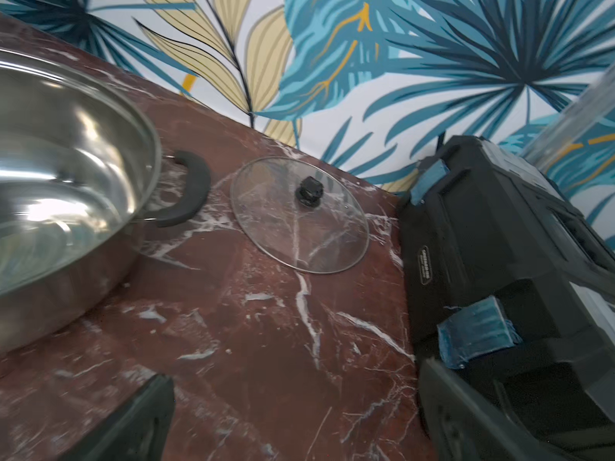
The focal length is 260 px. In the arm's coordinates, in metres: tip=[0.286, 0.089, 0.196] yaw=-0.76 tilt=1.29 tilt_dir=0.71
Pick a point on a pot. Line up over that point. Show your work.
Pot: pixel (47, 154)
Going straight down, the gripper lands at: (221, 452)
Gap right in the picture ≈ -0.243 m
Gap up in the picture ≈ 0.215 m
Picture right, in the arm's axes = (cos(yaw), sin(yaw)) = (cos(-0.76), sin(-0.76)) = (0.725, -0.689)
Picture up, in the arm's axes = (-sin(yaw), cos(yaw)) = (0.689, 0.725)
Move = gap right × picture right + gap up × picture up = -0.243 × (0.725, -0.689) + 0.215 × (0.689, 0.725) = (-0.028, 0.323) m
Target = tip + move = (0.286, 0.089) + (-0.028, 0.323) = (0.258, 0.412) m
Length of the move = √((-0.028)² + 0.323²) = 0.324 m
Lined up before moving (within 0.02 m)? 0.324 ≥ 0.02, so no
